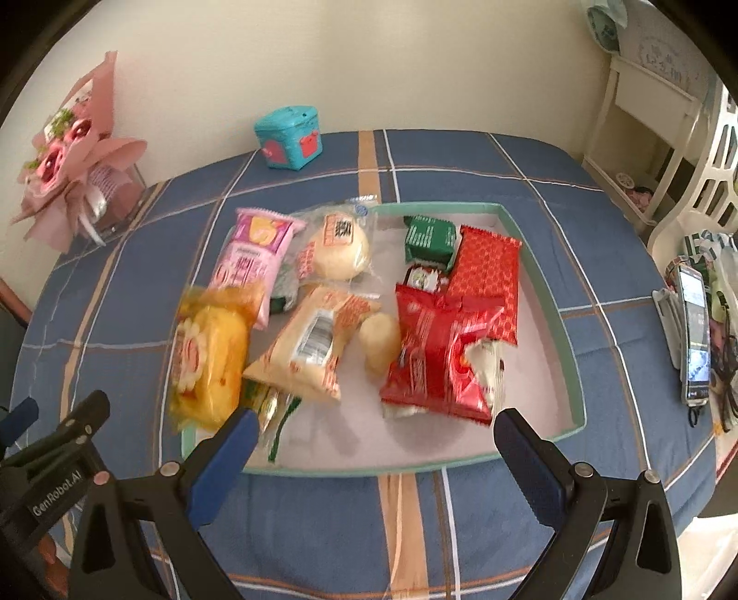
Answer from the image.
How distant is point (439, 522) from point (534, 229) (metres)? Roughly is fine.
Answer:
0.31
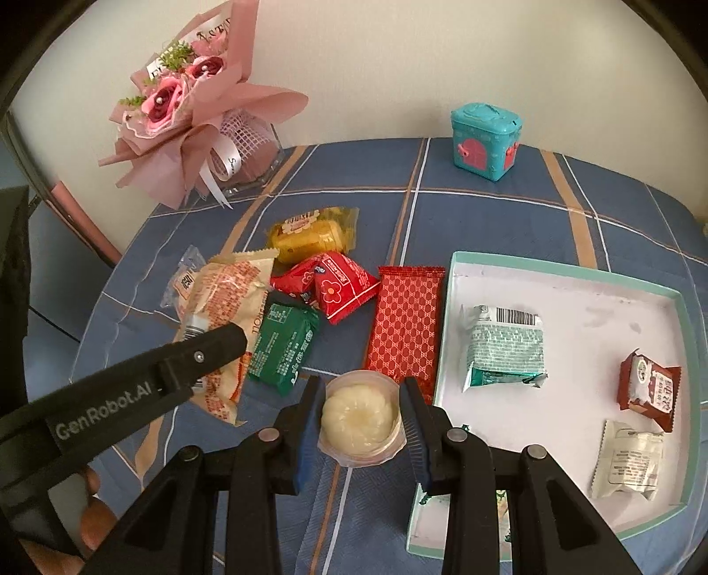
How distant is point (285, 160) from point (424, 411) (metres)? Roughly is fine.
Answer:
0.49
